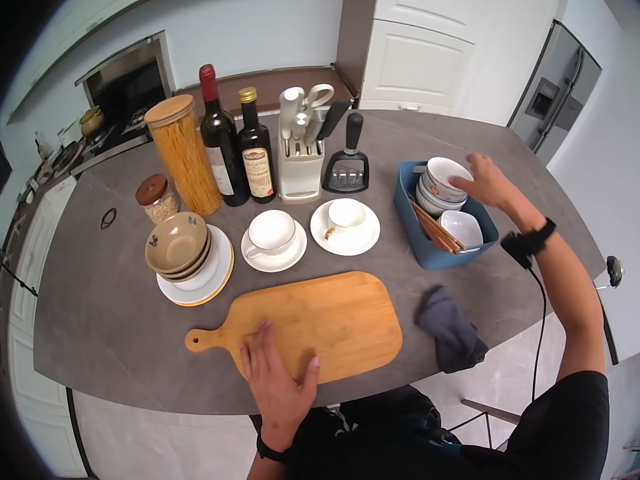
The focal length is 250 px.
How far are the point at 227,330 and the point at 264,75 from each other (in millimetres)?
1628

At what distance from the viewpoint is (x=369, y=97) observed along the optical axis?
3.714 ft

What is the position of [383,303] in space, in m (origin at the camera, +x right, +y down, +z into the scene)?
(0.113, 0.114, 0.422)

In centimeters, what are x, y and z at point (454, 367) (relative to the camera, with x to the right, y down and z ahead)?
(23.1, 22.6, 34.5)

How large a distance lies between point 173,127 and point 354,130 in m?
0.348

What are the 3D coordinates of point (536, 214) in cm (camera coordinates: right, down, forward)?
(31.8, -4.0, 25.9)

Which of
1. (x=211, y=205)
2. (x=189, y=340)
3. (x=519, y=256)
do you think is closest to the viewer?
(x=519, y=256)

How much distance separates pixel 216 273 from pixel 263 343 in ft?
0.591

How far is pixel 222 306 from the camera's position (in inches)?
16.74

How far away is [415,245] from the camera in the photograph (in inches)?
19.22

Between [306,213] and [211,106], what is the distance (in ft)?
1.001

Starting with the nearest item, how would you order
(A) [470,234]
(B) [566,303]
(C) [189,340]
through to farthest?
(B) [566,303] → (C) [189,340] → (A) [470,234]

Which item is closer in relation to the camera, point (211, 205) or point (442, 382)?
point (211, 205)

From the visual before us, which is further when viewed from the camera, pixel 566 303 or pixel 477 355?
pixel 477 355

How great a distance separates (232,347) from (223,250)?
18.9 centimetres

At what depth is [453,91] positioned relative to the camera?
3.623 feet

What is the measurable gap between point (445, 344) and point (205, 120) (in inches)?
23.70

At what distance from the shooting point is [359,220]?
0.481 metres

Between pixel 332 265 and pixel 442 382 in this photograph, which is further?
pixel 442 382

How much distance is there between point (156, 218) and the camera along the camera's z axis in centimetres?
49.8

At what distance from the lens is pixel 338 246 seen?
476mm

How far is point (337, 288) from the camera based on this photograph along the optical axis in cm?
43.5

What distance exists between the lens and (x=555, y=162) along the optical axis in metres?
1.479
